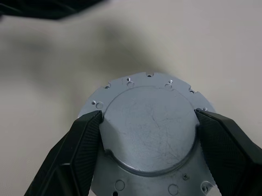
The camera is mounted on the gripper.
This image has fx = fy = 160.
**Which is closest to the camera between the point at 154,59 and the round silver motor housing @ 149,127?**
The round silver motor housing @ 149,127.

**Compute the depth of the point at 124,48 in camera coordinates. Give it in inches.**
6.8 in.

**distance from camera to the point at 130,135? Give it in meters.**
0.087 m.

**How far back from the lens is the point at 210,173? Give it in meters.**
0.080 m.

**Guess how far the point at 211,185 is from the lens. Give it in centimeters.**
7.8 cm.

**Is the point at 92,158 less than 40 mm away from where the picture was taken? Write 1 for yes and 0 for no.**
0

